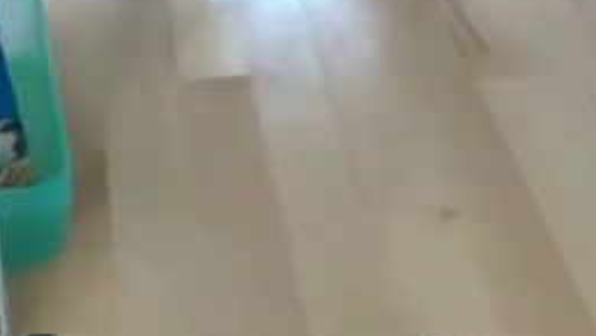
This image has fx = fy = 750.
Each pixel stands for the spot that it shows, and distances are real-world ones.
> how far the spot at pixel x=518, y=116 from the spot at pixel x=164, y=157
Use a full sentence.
The real-world distance between the spot at pixel x=518, y=116 and the spot at pixel x=164, y=157 is approximately 217 mm.
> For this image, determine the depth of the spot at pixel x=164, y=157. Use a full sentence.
The z-distance from the camera to the spot at pixel x=164, y=157 is 429 mm.
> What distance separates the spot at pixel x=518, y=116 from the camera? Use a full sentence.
In this image, the depth of the spot at pixel x=518, y=116 is roughly 486 mm.
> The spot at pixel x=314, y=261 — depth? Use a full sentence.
Seen from the camera, the spot at pixel x=314, y=261 lies at a depth of 395 mm.
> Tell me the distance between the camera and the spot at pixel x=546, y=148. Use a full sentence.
Measured from the camera, the spot at pixel x=546, y=148 is 470 mm away.
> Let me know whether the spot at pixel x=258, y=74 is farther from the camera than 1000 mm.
Nope.
